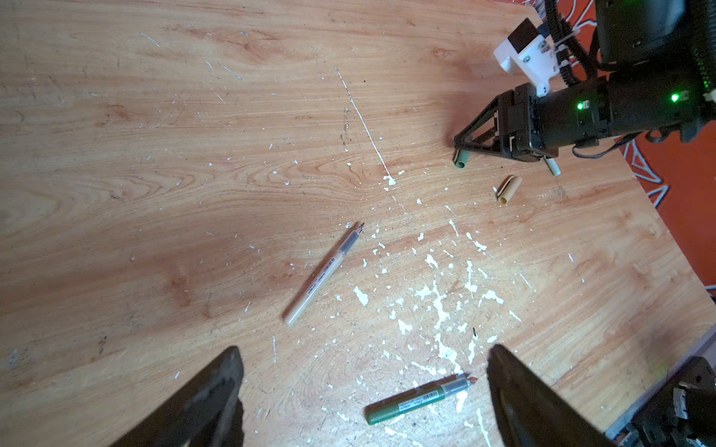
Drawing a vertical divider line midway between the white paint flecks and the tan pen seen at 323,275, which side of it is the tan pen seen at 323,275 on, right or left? Left.
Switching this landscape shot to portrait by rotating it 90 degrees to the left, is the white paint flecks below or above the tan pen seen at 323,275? Above.
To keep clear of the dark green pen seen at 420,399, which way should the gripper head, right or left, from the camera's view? Left.
